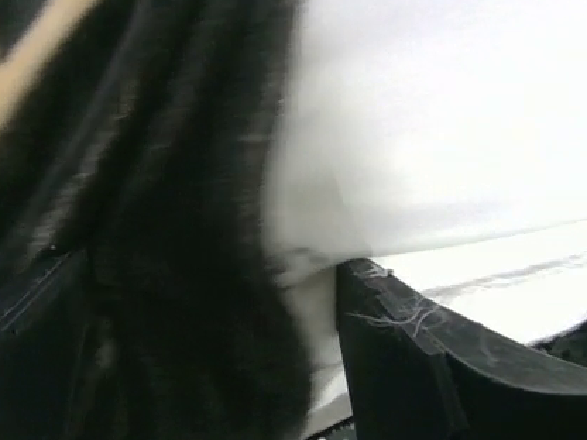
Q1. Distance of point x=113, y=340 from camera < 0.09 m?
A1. no

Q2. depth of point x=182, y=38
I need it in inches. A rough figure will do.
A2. 6 in

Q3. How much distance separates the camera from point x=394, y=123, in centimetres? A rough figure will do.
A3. 13 cm

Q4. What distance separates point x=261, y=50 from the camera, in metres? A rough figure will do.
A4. 0.14 m

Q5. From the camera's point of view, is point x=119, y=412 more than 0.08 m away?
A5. yes

